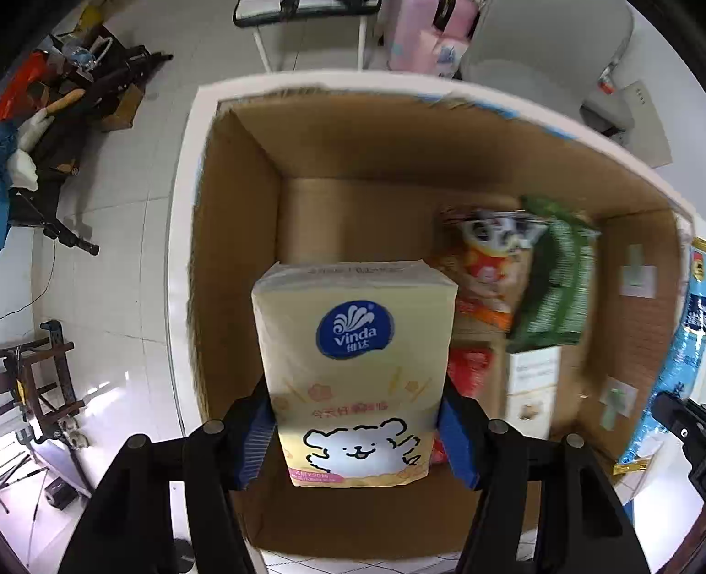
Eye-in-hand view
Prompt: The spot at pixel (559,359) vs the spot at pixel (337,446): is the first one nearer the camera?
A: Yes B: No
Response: B

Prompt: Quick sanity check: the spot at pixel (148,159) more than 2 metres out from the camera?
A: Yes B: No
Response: B

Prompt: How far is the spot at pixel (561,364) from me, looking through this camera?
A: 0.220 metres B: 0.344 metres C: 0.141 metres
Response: A

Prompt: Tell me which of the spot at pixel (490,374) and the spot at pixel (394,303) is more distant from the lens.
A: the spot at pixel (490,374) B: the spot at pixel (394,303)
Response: A

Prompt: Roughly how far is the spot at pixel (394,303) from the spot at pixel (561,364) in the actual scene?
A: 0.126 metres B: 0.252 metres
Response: B

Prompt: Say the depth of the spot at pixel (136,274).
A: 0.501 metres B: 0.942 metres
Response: B

